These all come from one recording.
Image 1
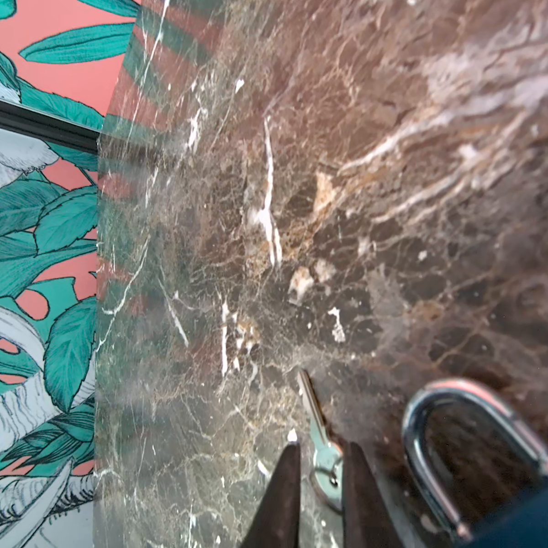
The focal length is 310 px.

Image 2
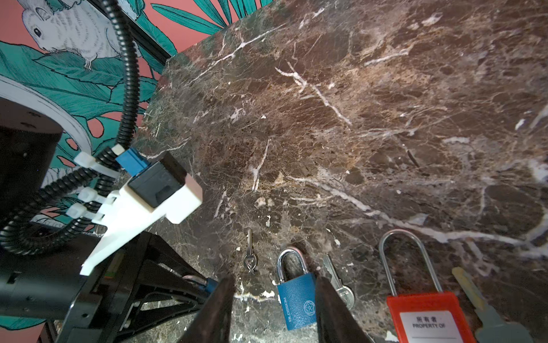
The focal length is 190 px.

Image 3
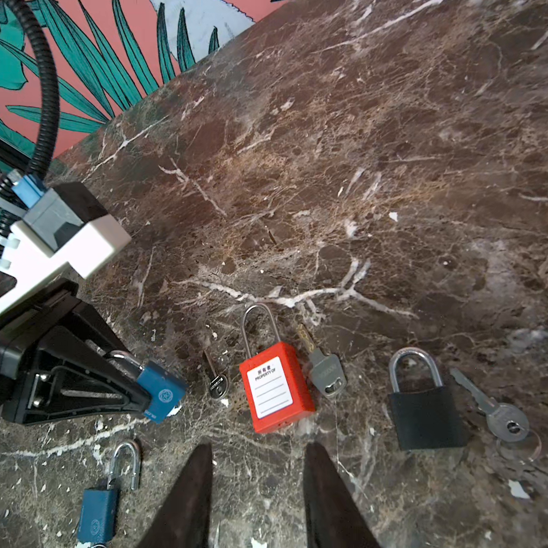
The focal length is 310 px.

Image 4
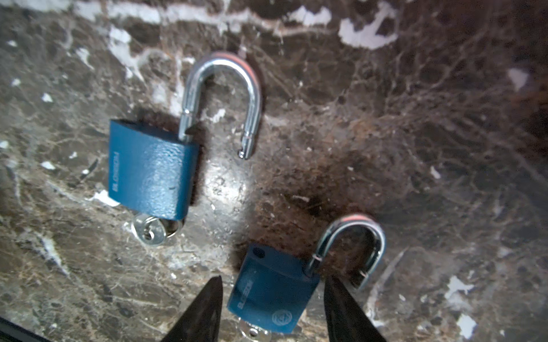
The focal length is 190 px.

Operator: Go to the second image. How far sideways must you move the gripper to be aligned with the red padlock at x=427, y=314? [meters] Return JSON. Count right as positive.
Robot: {"right_m": 0.098}
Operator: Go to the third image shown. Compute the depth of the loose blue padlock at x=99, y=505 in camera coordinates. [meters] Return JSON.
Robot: {"result_m": 0.260}
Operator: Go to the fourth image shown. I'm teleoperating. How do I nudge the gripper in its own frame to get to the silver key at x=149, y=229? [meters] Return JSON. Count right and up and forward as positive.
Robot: {"right_m": -0.060, "up_m": 0.022, "forward_m": 0.014}
